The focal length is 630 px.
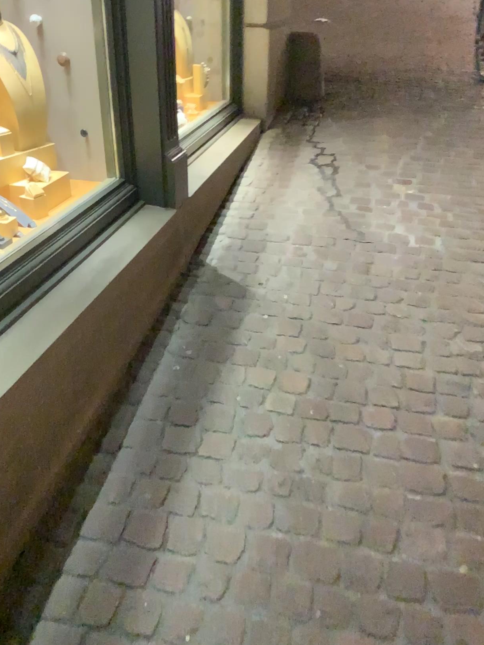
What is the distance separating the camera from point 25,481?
4.80ft

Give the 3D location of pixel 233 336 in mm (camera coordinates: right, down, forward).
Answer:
(-31, 50, 2184)

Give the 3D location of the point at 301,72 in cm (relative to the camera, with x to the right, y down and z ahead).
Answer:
(44, -185, 469)

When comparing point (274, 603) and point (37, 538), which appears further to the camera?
point (37, 538)

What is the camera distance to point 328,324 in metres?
2.24

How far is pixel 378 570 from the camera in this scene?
1406 millimetres

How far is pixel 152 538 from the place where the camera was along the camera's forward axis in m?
1.49

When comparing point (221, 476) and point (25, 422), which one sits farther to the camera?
point (221, 476)

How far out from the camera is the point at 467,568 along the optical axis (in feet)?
4.64

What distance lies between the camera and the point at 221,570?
141 cm

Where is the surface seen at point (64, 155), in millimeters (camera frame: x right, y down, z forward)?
(-688, -644, 2452)

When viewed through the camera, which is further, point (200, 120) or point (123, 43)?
point (200, 120)

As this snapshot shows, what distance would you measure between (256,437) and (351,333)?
0.61 metres

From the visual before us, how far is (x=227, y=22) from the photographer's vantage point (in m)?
3.93

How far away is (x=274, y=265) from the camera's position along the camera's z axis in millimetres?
2627

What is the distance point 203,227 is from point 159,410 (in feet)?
3.85

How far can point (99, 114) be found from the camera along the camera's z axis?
2.32 metres

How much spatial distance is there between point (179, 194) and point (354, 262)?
30.8 inches

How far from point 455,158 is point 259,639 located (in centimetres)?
323

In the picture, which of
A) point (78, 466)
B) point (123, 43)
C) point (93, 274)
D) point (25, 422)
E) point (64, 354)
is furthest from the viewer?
point (123, 43)

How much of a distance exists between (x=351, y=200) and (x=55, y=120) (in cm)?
151

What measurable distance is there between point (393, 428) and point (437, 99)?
3945 millimetres

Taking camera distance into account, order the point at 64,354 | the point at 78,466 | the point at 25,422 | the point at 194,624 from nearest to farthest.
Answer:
the point at 194,624 < the point at 25,422 < the point at 64,354 < the point at 78,466
